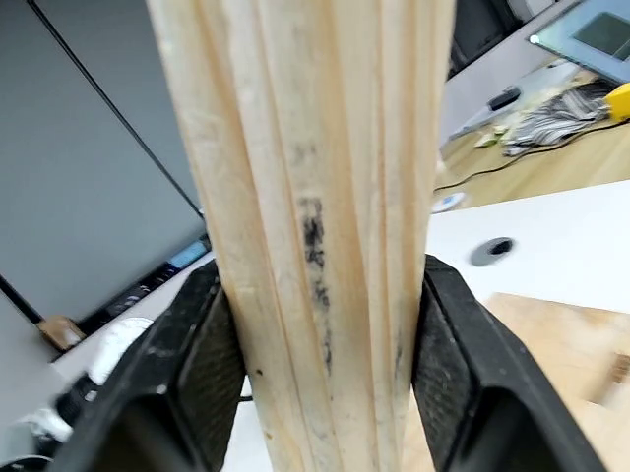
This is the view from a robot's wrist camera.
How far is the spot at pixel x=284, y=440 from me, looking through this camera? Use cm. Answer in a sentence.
The spot at pixel x=284, y=440 appears at a camera distance of 8.7 cm.
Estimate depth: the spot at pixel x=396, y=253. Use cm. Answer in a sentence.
The estimated depth of the spot at pixel x=396, y=253 from the camera is 6.0 cm.
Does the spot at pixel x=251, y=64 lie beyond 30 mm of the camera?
Yes.
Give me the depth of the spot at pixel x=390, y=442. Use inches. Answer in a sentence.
The z-distance from the camera to the spot at pixel x=390, y=442 is 3.4 in.
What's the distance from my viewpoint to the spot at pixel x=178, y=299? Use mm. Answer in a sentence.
In this image, the depth of the spot at pixel x=178, y=299 is roughly 64 mm.
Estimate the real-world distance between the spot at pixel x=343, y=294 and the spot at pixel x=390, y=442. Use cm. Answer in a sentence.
The actual distance between the spot at pixel x=343, y=294 and the spot at pixel x=390, y=442 is close to 5.4 cm.
